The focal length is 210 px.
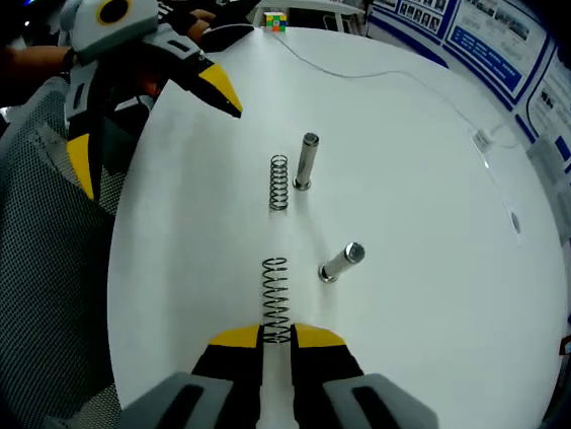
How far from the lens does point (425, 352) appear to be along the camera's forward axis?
133 millimetres

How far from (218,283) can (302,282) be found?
65mm

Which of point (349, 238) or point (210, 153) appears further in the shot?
point (210, 153)

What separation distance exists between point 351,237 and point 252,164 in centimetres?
11.5

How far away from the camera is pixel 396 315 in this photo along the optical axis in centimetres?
14.9

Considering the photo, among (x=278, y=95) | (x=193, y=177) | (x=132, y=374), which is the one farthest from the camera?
(x=278, y=95)

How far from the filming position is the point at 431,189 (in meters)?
0.212

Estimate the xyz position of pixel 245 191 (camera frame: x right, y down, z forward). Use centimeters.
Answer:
(-3.6, -2.1, 19.0)

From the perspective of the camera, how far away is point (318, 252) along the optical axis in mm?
170

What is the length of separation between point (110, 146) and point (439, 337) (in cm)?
42.7

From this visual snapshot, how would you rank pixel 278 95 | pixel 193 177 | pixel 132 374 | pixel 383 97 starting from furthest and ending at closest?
1. pixel 383 97
2. pixel 278 95
3. pixel 193 177
4. pixel 132 374

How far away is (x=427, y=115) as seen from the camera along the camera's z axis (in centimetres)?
29.2

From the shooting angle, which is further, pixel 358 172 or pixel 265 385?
pixel 358 172

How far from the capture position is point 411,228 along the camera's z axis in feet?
0.610

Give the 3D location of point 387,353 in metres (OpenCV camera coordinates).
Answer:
(0.085, 0.113, 0.134)

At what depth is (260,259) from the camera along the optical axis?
0.164 metres

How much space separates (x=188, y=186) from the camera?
18.9cm

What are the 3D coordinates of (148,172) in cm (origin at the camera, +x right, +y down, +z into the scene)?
(-14.8, -4.7, 19.5)

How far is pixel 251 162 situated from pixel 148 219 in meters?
0.115

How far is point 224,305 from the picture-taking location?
0.146 m

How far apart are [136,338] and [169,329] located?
0.121 ft

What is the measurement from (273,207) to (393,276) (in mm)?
121

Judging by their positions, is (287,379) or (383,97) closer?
(287,379)
